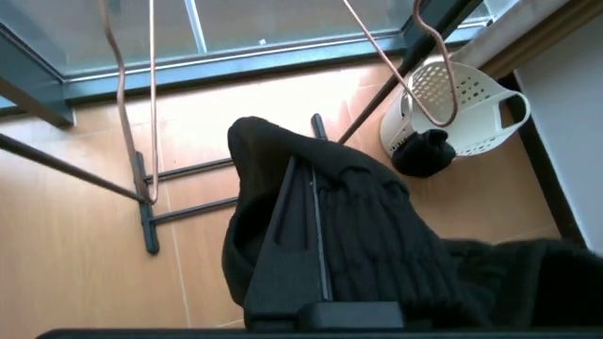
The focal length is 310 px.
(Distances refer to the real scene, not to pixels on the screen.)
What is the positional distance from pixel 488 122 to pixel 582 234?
28.18 inches

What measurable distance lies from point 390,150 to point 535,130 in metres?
0.795

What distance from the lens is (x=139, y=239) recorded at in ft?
3.725

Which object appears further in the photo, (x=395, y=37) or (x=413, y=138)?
(x=395, y=37)

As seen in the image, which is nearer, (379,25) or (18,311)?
(18,311)

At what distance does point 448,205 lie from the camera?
54.17 inches

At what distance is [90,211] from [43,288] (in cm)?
29.1

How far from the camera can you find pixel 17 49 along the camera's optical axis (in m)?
0.975

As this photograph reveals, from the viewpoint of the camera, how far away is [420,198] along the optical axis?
1362mm

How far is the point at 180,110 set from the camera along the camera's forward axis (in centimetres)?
128.7

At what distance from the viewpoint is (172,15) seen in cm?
105.0

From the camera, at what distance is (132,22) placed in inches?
40.57

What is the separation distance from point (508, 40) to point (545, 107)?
0.483 meters

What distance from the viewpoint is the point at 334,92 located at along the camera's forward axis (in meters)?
1.427

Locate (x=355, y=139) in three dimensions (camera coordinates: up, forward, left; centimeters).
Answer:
(13.6, 138.2, -24.8)

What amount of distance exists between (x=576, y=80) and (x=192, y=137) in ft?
5.389

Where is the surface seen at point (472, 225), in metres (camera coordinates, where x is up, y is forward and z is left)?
(-0.249, 1.369, -0.770)

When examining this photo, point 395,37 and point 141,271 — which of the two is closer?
point 141,271

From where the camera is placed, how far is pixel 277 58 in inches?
53.74

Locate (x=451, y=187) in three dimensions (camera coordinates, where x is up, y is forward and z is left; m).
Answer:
(-0.082, 1.401, -0.692)

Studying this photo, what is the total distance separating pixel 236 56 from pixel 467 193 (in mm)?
1215
